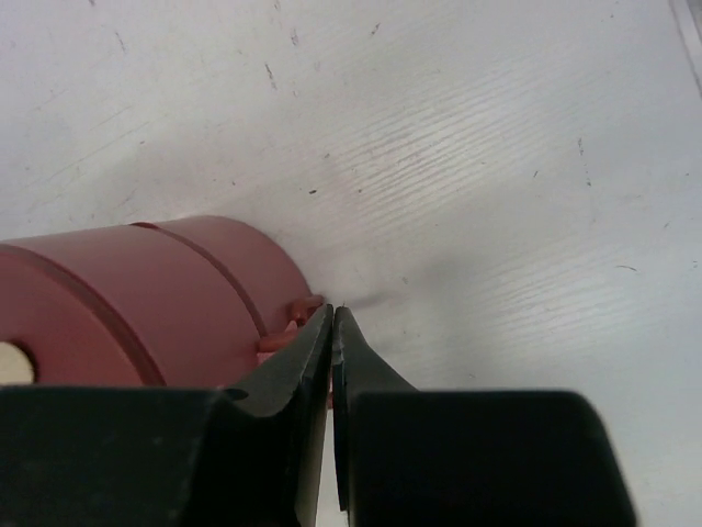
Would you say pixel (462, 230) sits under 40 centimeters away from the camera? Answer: Yes.
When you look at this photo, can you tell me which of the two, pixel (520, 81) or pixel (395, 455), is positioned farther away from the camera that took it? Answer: Pixel (520, 81).
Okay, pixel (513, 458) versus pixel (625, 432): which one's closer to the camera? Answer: Pixel (513, 458).
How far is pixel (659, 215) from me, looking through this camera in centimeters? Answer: 20.8 centimeters.
